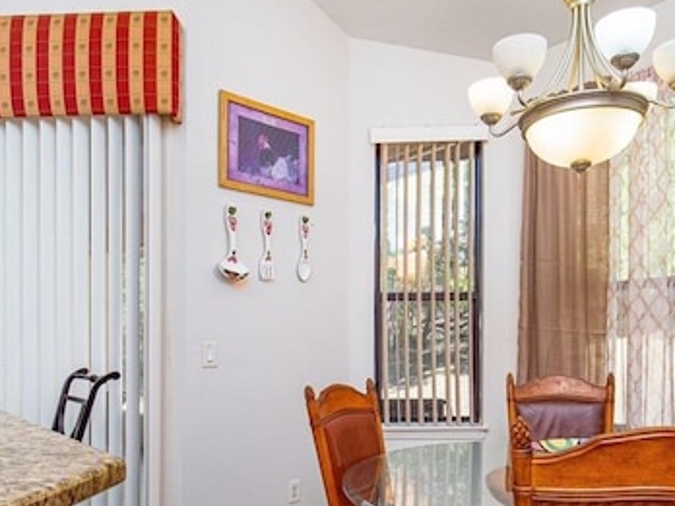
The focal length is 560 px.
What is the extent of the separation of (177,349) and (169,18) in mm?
1375

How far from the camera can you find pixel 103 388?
7.82 feet

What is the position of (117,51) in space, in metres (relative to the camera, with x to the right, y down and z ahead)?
(-0.89, -0.80, 2.42)

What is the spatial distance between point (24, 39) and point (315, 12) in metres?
1.44

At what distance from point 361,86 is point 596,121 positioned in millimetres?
1996

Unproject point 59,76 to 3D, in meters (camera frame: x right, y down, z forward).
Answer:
(-1.13, -0.71, 2.43)

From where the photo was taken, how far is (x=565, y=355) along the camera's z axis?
2.90 meters

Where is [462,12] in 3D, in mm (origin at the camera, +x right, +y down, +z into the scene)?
(674, -1259, 3087)

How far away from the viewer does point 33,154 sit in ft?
8.30

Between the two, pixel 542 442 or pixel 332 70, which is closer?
pixel 542 442

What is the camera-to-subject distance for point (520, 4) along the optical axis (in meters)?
3.00

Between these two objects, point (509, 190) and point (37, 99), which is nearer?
point (37, 99)

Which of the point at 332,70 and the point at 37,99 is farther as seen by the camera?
the point at 332,70

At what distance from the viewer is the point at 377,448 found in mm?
2062

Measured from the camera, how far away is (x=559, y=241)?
118 inches

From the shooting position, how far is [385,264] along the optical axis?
3310mm

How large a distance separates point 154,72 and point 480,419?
97.8 inches

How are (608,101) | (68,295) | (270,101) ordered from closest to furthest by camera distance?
(608,101) < (68,295) < (270,101)

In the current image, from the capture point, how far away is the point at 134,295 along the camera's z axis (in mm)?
2438

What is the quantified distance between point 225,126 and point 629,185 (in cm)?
201

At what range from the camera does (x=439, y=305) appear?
10.8 feet

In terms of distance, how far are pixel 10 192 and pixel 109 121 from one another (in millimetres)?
524

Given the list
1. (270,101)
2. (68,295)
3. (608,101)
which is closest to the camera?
(608,101)
